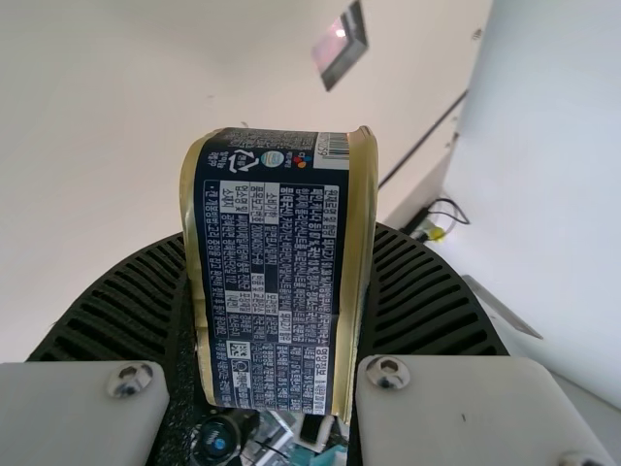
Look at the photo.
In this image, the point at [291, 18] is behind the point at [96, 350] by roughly 14.9 cm.
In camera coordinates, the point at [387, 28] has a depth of 31.7 cm.
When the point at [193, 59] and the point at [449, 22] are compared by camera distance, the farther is the point at [449, 22].
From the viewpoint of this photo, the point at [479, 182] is 90.8 cm away.
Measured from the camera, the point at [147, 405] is 6.3 cm away.
